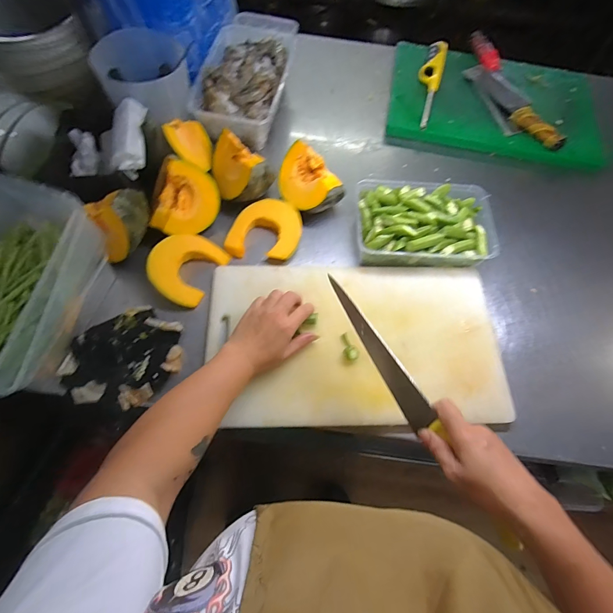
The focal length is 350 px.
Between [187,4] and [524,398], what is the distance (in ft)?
2.86

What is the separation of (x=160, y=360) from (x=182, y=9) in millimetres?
621

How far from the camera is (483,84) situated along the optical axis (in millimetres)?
797

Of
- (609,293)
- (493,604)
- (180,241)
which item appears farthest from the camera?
(609,293)

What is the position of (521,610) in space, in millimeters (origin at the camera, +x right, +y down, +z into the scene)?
(128, 182, 210)

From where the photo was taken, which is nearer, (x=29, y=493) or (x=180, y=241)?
(x=180, y=241)

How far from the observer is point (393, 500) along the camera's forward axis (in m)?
1.23

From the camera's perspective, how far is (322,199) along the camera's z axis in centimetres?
57.8

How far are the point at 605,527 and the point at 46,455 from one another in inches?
91.22

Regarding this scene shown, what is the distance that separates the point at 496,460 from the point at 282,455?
0.99 m

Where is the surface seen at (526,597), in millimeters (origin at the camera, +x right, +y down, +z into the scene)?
(142, 188, 228)

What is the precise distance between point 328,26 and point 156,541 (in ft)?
9.58

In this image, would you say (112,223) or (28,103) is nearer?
(112,223)

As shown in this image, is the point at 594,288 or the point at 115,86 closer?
the point at 115,86

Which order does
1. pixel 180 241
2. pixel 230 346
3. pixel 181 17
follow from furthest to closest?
pixel 181 17 → pixel 180 241 → pixel 230 346

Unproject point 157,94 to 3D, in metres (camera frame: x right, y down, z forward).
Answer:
(-0.257, -0.367, 0.612)

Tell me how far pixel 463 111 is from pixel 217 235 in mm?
592

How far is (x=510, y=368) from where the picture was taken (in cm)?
54.6

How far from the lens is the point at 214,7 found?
711 millimetres

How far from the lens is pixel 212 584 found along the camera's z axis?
0.21 metres

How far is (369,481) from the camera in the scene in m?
1.26

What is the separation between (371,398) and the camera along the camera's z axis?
0.50 metres

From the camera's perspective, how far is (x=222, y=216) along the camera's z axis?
24.70 inches
